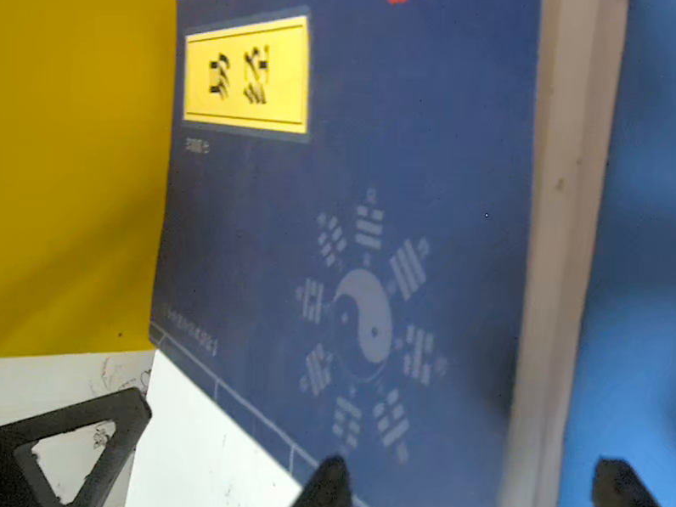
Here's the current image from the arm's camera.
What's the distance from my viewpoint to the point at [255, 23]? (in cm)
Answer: It's roughly 18.3 centimetres from the lens.
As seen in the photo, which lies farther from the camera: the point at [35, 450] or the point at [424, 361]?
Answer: The point at [35, 450] lies farther out.
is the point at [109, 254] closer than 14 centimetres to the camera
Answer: no
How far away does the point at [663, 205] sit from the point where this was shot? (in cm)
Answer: About 10.2 centimetres.
